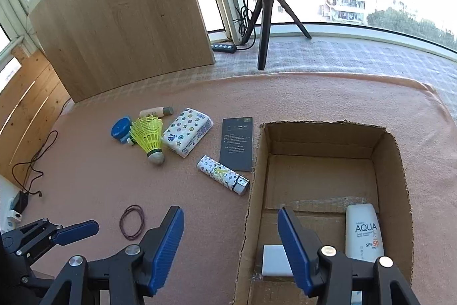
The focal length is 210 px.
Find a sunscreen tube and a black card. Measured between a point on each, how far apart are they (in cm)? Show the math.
Sunscreen tube: at (364, 245), depth ~ 16.8 cm
Black card: at (237, 130), depth ~ 32.3 cm
Gap in the image plane ~ 18.9 cm
Depth gap = 32.3 - 16.8 = 15.5 cm
Total distance = sqrt(gap in the image plane**2 + depth gap**2) = sqrt(18.9**2 + 15.5**2) = 24.4 cm
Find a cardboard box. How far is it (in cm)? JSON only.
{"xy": [318, 169], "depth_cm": 25.3}
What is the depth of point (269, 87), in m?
0.359
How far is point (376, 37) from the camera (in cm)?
38.4
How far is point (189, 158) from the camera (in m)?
0.318
